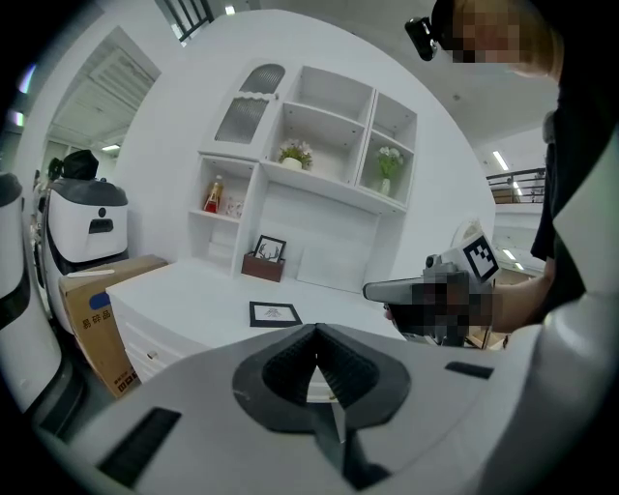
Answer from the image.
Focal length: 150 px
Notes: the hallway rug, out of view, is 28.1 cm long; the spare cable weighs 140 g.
how far away is the surface at (289, 266) from the red bottle seen at (213, 196)
Round it.
0.55 meters.
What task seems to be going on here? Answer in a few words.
Handling items at a desk with handheld grippers
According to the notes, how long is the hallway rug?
The hallway rug is 28.1 cm long.
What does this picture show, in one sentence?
A fisheye view over a gripper shows a white desk with a hutch holding flowers and small items, while a person in dark clothing on the right holds a handheld device.
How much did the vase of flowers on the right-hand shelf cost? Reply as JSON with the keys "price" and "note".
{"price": null, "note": "The price can't be told from the photo."}
